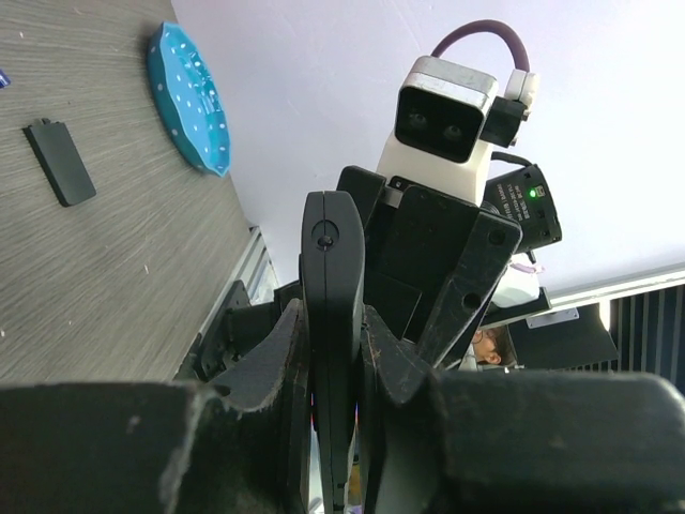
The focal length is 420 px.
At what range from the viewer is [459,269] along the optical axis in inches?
7.82

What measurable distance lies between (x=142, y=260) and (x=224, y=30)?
448 millimetres

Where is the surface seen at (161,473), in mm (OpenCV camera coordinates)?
(-13, 15, 29)

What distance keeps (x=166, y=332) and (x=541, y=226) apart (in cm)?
32.8

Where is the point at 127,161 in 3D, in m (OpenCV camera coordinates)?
(-0.201, -0.091, 0.388)

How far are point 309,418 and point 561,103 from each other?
785 millimetres

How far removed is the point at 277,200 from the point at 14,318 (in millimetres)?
557

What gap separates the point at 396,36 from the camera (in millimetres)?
665

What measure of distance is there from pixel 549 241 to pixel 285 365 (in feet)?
0.796

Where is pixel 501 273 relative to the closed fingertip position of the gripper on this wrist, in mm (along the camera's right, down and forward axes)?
(77, -12, 46)

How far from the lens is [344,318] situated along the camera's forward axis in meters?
0.093

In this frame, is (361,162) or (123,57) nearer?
(123,57)

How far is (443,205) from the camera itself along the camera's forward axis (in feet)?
0.692

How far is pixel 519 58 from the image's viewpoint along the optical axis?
0.719 ft

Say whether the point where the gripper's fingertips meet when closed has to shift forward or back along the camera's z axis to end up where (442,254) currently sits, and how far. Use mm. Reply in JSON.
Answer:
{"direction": "forward", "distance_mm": 65}

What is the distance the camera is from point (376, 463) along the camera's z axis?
63 millimetres

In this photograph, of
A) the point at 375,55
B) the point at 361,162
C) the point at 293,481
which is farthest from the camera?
the point at 361,162

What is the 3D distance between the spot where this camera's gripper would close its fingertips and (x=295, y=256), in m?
0.679

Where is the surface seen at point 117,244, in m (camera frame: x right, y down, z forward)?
(-0.187, -0.012, 0.344)

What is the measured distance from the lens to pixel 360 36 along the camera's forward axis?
66.3 cm

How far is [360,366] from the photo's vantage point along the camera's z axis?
0.306 ft

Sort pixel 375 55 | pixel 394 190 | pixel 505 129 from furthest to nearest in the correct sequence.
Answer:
pixel 375 55, pixel 394 190, pixel 505 129

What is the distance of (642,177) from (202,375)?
82.0 cm

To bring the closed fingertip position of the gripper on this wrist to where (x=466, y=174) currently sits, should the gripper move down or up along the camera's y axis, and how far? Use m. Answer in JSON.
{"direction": "up", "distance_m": 0.063}

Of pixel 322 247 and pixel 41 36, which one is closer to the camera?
pixel 322 247

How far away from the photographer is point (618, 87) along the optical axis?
70.3 centimetres

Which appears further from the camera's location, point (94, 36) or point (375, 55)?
point (375, 55)
